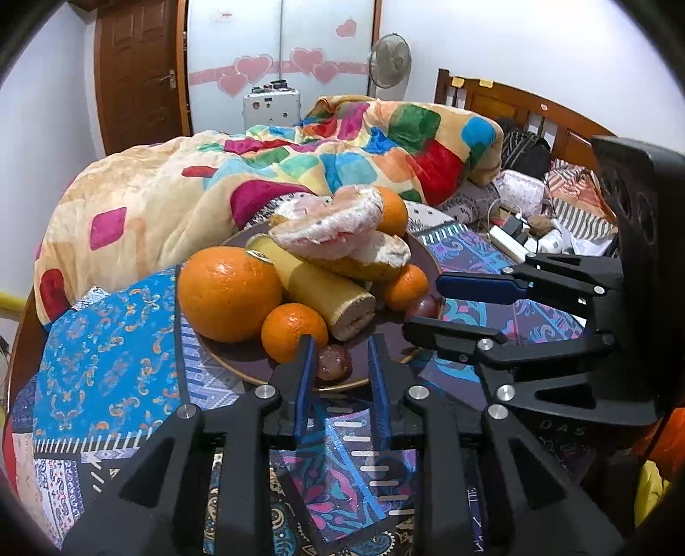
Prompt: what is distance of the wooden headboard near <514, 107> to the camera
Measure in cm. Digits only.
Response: 90.8

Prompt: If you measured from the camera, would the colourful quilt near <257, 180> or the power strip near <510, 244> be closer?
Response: colourful quilt

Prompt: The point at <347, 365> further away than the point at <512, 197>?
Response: no

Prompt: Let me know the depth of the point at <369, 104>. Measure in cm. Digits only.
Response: 70.8

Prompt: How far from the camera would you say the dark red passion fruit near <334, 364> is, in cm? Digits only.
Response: 12.8

